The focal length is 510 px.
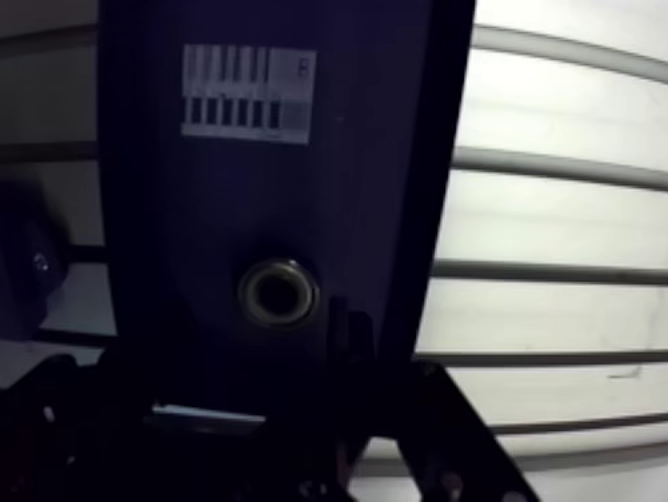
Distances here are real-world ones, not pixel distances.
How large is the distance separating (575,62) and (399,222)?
10.0 cm

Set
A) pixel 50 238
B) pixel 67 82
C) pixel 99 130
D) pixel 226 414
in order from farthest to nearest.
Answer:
pixel 226 414 > pixel 50 238 > pixel 67 82 > pixel 99 130

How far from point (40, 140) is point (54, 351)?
11.8cm

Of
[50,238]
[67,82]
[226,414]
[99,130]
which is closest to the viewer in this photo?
[99,130]

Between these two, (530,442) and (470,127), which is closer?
(470,127)

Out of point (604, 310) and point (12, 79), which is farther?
point (604, 310)

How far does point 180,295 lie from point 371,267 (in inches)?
3.37

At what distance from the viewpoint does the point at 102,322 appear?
23.7 centimetres

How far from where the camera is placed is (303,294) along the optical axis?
20.8 centimetres

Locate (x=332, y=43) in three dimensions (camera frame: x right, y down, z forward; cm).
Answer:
(-0.1, -7.5, 17.5)

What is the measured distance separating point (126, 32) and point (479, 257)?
0.565 feet

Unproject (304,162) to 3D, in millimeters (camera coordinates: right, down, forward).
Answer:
(-11, -34, 195)

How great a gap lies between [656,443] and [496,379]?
147mm

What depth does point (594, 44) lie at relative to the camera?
0.18 m

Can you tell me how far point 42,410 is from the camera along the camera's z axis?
0.372 feet

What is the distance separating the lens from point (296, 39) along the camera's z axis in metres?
0.17

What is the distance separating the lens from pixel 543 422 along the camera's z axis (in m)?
0.26

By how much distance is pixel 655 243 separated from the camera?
21.1 cm

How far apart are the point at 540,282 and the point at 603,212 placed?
1.73 inches

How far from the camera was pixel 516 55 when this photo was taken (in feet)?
0.59

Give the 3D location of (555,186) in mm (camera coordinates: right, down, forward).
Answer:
(94, -28, 202)

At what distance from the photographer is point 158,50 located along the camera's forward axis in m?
0.18

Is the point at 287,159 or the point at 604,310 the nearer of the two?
the point at 287,159
